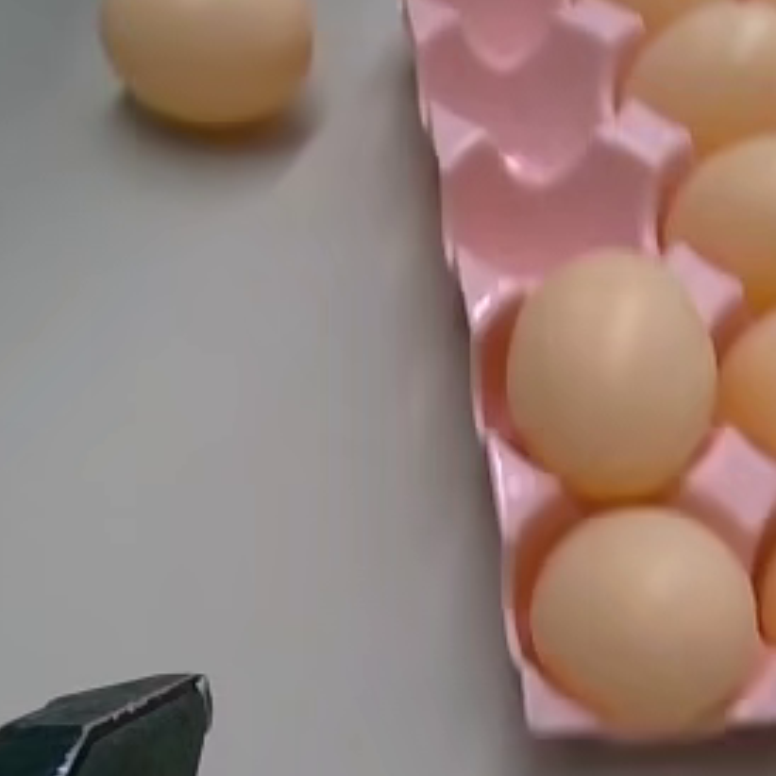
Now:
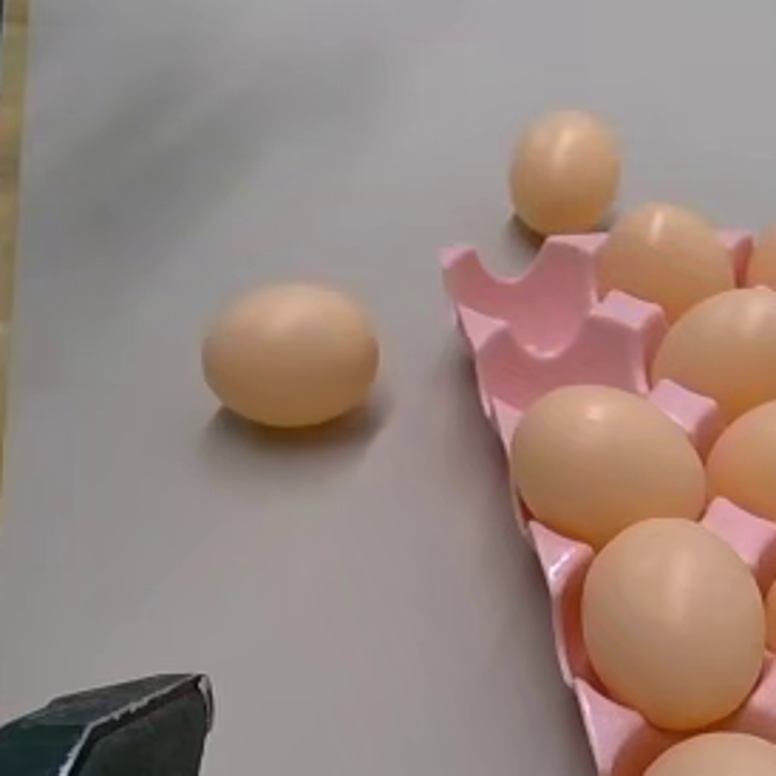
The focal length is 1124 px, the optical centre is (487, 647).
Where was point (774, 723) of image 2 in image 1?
[709, 505]
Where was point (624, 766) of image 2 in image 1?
[533, 536]
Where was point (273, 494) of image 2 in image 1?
[171, 198]
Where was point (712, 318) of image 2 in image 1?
[700, 34]
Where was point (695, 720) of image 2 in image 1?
[620, 492]
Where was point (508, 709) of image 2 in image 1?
[418, 469]
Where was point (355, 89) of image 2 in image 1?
out of view
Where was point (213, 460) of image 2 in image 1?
[107, 154]
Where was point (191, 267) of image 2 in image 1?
out of view
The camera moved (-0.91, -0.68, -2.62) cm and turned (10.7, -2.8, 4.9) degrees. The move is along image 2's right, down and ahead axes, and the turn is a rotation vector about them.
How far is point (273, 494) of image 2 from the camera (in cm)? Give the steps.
In image 1: (171, 198)
Lens distortion: small
With the camera's turn undone = (171, 198) rotated by (-10.7, 2.8, -4.9) degrees = (218, 455)
Parallax in x = 218 - 273 = -55 px
Pixels from centre = 218 - 487 = -269 px
Depth = (focal length · move right - pixels from centre · move ahead) / parallax = (1124 · (-0.91) - (-269) · (-2.62)) / (-55) = (-1022.84 - 704.78) / (-55) = -1727.62 / (-55) = 31.4 cm
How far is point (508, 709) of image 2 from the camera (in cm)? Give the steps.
In image 1: (418, 469)
Lens distortion: small
With the camera's turn undone = (418, 469) rotated by (-10.7, 2.8, -4.9) degrees = (468, 684)
Parallax in x = 468 - 508 = -40 px
Pixels from centre = 468 - 487 = -19 px
Depth = (focal length · move right - pixels from centre · move ahead) / parallax = (1124 · (-0.91) - (-19) · (-2.62)) / (-40) = (-1022.84 - 49.78) / (-40) = -1072.62 / (-40) = 26.8 cm
